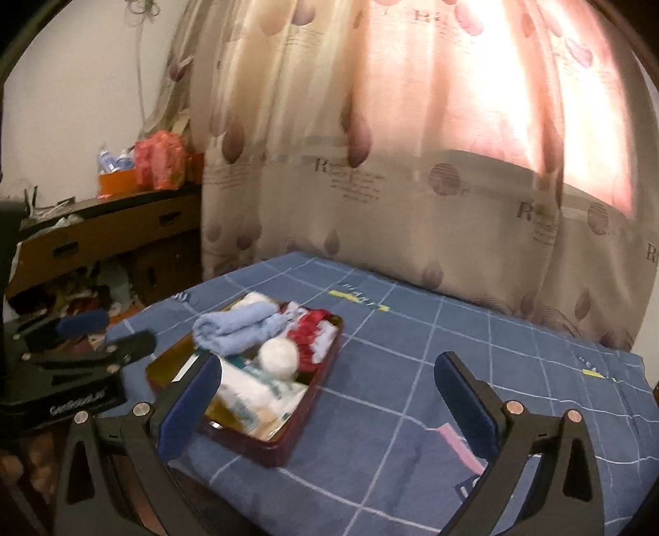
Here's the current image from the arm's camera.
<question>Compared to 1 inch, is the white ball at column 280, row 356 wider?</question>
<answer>yes</answer>
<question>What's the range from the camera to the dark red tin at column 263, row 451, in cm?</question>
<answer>18.1 centimetres</answer>
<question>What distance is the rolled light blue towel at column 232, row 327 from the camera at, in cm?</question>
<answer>25.5 centimetres</answer>
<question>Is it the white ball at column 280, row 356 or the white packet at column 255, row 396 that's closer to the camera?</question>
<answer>the white packet</answer>
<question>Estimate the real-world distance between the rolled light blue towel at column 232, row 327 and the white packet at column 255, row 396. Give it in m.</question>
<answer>0.079 metres</answer>
